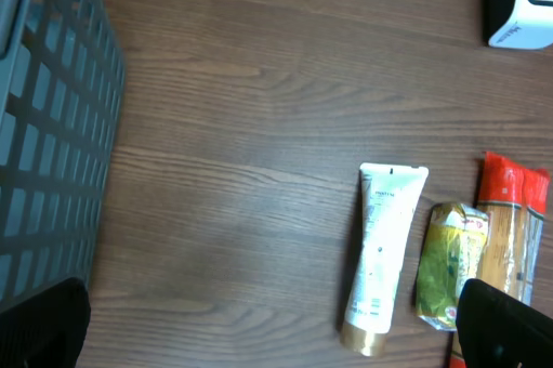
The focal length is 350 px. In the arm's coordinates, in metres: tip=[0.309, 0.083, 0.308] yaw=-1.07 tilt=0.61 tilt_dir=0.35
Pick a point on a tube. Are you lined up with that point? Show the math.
Tube: at (392, 182)
Spot straight below the gripper: (237, 242)
Offset right in the image ~ 0.172 m
Offset up in the image ~ 0.069 m
Image right, in the arm's axes = (cos(yaw), sin(yaw)) = (cos(-1.07), sin(-1.07)) = (0.480, -0.877)
Image up, in the arm's axes = (-sin(yaw), cos(yaw)) = (0.877, 0.480)
Move = offset right * image right + offset up * image up = 0.172 * (0.480, -0.877) + 0.069 * (0.877, 0.480) = (0.143, -0.118) m
Target = tip + move = (0.309, 0.083) + (0.143, -0.118) = (0.452, -0.035) m
Distance to move = sqrt(0.143**2 + (-0.118)**2) = 0.185 m
Lined up (within 0.02 m)? 0.185 >= 0.02, so no
